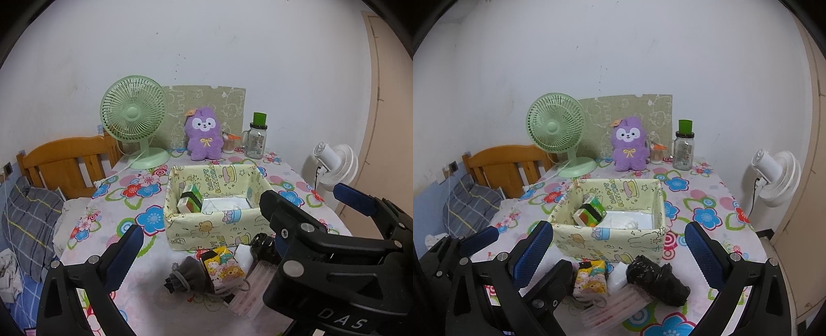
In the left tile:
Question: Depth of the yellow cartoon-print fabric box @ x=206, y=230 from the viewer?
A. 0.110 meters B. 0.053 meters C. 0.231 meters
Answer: C

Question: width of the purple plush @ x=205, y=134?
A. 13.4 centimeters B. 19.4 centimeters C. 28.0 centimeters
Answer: A

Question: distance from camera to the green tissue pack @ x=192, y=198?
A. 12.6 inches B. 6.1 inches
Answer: A

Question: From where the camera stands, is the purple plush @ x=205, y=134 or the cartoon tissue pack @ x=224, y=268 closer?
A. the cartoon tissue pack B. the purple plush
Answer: A

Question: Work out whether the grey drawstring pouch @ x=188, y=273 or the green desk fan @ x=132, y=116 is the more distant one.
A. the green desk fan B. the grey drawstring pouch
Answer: A

